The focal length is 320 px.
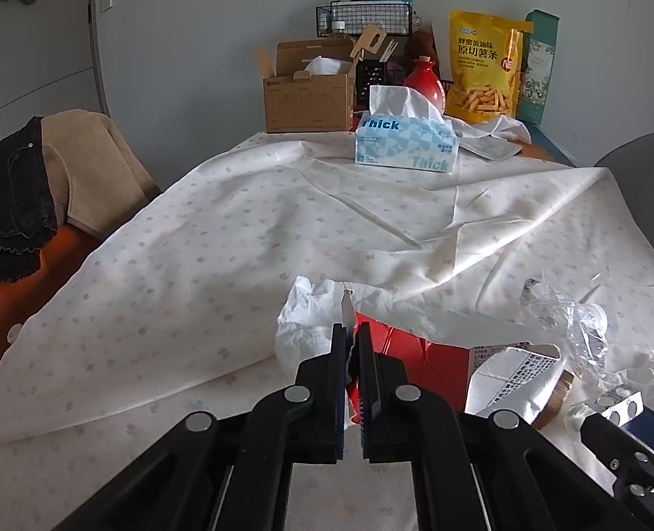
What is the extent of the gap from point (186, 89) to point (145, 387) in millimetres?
1260

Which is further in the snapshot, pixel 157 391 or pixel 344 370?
pixel 157 391

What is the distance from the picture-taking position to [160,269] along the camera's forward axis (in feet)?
0.900

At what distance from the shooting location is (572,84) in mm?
645

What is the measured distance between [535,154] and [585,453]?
569 mm

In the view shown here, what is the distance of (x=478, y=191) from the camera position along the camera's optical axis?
33.8 cm

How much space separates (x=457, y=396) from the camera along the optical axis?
0.106 metres

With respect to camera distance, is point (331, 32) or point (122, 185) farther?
point (331, 32)

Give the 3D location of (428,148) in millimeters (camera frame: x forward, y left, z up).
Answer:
(381, -132, 154)

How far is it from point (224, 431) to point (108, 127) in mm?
581

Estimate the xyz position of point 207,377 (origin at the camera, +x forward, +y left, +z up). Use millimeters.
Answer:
(187, 78, -73)

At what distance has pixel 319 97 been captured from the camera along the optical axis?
0.510 meters

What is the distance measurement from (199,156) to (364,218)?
1.159 meters

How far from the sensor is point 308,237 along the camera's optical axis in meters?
0.299

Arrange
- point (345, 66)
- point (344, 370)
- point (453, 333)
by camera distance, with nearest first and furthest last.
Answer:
point (344, 370) < point (453, 333) < point (345, 66)

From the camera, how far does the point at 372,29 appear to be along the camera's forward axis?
436 mm

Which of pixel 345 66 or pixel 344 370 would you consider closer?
pixel 344 370

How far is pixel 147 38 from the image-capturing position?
934 mm

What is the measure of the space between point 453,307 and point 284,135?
462 millimetres

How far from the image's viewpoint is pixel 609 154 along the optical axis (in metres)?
0.431

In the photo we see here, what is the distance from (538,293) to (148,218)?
15.42 inches

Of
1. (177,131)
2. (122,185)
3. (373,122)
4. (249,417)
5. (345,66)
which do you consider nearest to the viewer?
(249,417)

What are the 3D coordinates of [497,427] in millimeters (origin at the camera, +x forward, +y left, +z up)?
(60, -40, -39)
